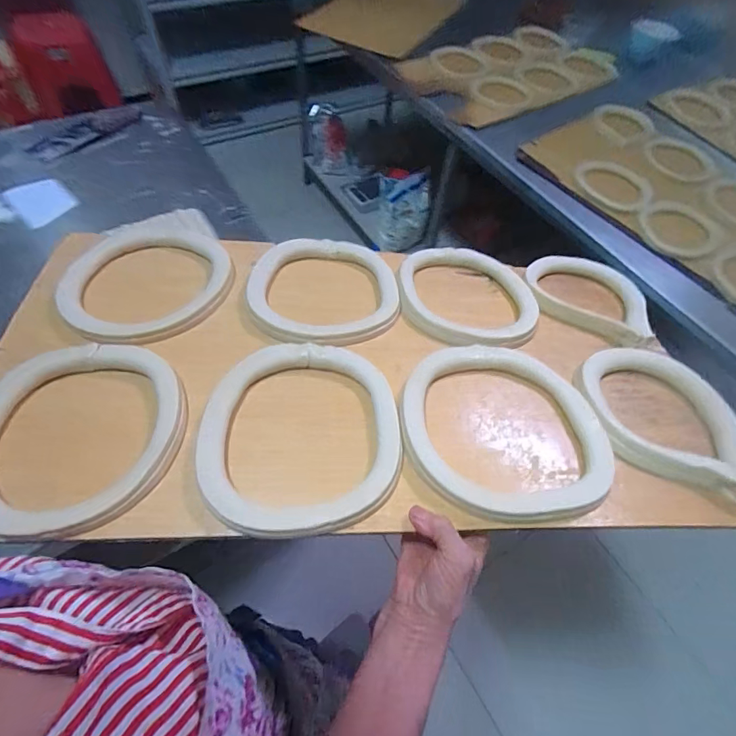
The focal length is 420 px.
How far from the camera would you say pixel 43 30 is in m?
1.869

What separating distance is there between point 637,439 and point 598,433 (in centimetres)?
3.7

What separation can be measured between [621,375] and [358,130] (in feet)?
7.365

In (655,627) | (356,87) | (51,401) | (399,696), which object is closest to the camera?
(399,696)

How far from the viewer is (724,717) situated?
149.9cm

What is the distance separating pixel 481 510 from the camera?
14.32 inches

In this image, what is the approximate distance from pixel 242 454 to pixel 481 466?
0.737 feet

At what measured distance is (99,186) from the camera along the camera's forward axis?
1043mm

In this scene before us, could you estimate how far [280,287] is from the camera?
537 millimetres

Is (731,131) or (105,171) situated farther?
(731,131)

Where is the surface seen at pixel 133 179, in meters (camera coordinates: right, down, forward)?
(-0.595, -0.479, 1.074)

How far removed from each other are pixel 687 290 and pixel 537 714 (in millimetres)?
1663

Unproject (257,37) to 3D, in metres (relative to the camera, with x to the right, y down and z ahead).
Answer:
(-0.539, -1.617, 2.075)

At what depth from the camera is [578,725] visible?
5.223 feet

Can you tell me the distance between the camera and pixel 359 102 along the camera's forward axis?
2.124 metres

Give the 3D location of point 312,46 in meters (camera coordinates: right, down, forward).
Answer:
(-0.279, -1.613, 2.129)

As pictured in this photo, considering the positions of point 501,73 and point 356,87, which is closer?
point 501,73

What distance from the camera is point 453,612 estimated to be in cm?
32.7

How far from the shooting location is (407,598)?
13.71 inches

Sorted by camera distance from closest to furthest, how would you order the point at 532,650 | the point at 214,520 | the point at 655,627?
the point at 214,520 → the point at 655,627 → the point at 532,650

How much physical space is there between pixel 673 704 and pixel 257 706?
202.0 centimetres

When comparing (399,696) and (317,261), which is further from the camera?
(317,261)

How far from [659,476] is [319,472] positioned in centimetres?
32.0
